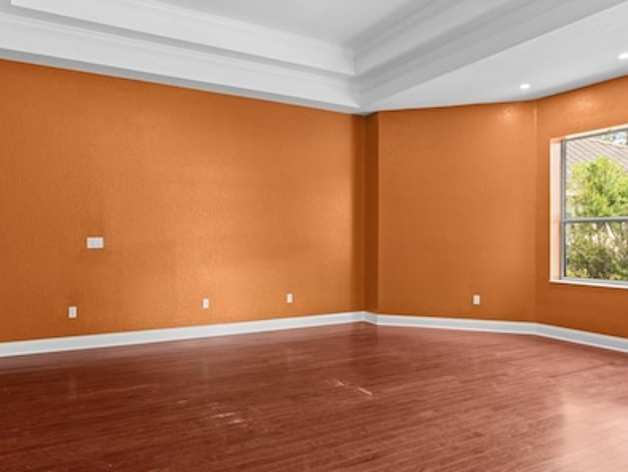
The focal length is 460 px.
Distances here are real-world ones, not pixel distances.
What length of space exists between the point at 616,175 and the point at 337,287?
11.5 ft

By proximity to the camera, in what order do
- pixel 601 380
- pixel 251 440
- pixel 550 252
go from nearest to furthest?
pixel 251 440
pixel 601 380
pixel 550 252

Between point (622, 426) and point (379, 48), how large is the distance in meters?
4.31

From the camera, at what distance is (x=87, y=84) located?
4.73 metres

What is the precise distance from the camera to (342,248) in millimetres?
6499

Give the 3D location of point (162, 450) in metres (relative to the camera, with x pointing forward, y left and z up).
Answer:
(2.52, 0.85, -1.19)

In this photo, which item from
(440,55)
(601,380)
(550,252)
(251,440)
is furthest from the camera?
(550,252)

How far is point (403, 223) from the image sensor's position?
6317mm

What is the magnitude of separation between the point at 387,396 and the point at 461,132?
390cm

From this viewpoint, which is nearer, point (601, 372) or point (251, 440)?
point (251, 440)

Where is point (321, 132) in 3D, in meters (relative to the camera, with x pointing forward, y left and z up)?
(6.32, -0.10, 1.42)

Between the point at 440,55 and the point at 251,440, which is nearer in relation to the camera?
the point at 251,440

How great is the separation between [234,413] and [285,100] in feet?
13.2

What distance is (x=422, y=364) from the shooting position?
14.4 ft

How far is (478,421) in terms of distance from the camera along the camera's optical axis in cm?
303

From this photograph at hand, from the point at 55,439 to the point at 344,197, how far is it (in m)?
4.68

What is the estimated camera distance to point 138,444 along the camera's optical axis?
2592 mm

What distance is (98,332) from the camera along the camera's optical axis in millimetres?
4755

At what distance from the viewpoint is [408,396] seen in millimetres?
3498

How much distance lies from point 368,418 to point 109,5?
425 cm

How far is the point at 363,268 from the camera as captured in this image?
6659 millimetres

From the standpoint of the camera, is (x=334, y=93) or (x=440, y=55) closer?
(x=440, y=55)

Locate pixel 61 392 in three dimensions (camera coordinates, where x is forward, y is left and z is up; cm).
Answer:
(340, 192, -119)
